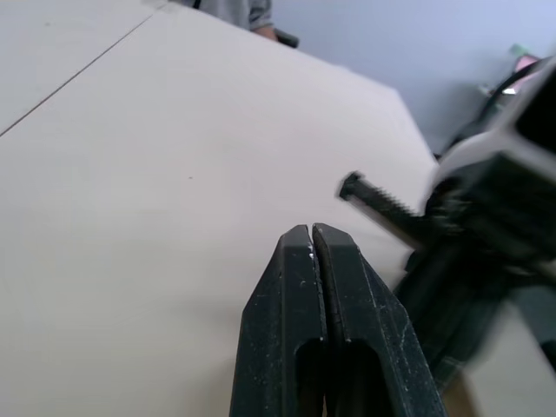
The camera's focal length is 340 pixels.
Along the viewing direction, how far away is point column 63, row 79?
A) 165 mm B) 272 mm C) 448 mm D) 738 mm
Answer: B
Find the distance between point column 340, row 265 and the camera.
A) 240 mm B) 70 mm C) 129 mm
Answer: B
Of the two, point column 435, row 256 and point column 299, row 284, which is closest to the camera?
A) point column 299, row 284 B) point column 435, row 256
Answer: A
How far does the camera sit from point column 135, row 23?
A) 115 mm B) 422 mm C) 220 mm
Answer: B
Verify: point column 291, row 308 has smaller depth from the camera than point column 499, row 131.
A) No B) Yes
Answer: B
